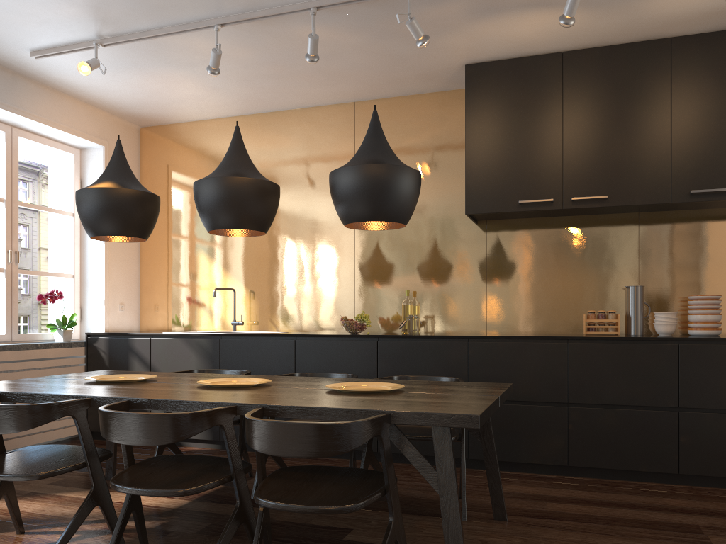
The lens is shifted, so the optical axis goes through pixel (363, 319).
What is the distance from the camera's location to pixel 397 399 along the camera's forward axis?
8.16 feet

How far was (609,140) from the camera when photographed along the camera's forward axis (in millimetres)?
4076

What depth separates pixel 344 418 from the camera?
223 cm

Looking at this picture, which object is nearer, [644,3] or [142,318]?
[644,3]

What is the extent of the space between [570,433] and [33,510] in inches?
122

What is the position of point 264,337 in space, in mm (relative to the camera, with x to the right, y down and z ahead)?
(-730, 137, 4664)

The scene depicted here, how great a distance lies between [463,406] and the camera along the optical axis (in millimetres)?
2263

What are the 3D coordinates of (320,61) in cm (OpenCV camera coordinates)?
(-30, -179, 436)

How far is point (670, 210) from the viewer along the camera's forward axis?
4384 millimetres

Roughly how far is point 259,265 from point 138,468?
3.13 metres

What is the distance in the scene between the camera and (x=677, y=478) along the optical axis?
12.4ft

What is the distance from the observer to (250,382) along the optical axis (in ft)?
10.3

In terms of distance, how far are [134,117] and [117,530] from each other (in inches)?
165

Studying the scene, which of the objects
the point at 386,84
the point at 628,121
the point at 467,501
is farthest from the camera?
the point at 386,84

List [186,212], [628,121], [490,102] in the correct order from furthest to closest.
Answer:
[186,212]
[490,102]
[628,121]

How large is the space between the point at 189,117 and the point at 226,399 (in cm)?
387

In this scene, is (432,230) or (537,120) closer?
(537,120)

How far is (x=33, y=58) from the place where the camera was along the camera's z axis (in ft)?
14.1

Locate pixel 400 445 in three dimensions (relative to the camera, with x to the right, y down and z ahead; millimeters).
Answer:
(135, 452, 2234)

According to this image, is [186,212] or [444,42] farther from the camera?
[186,212]

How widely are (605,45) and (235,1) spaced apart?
2376 mm

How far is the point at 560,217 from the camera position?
15.2 feet

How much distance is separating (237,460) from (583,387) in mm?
2410
